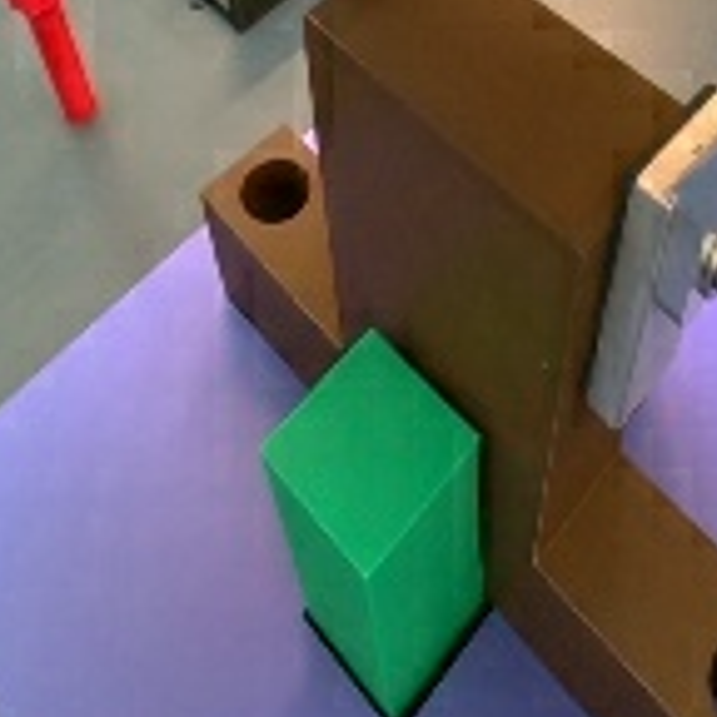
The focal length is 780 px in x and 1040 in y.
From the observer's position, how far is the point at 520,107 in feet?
0.42

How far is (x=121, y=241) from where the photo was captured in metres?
0.33

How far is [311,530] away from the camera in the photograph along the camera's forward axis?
147 millimetres

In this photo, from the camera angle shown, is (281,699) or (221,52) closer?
(281,699)

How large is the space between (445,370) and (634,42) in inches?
10.06

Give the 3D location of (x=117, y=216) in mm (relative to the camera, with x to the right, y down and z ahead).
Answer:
(-100, -44, 339)

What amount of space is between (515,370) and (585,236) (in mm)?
30

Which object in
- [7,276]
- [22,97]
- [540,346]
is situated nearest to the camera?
[540,346]

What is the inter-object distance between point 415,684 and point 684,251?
100 mm

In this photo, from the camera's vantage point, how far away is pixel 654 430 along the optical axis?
204mm

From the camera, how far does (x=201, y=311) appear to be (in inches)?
9.40

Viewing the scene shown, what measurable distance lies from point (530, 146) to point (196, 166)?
0.25 meters

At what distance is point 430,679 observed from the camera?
0.589 feet

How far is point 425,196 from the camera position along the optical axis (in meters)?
0.14

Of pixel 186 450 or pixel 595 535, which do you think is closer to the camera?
pixel 595 535

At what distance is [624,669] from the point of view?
0.16 m

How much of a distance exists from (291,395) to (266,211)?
0.05 m

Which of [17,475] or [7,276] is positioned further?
[7,276]

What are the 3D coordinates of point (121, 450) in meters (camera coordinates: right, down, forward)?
(-0.064, 0.019, 0.219)

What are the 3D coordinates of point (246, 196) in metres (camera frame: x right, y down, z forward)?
(-0.032, -0.035, 0.235)

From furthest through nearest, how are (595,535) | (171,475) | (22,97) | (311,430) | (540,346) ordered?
(22,97) → (171,475) → (595,535) → (311,430) → (540,346)

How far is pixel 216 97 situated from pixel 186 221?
59mm

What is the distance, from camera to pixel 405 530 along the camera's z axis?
0.14m
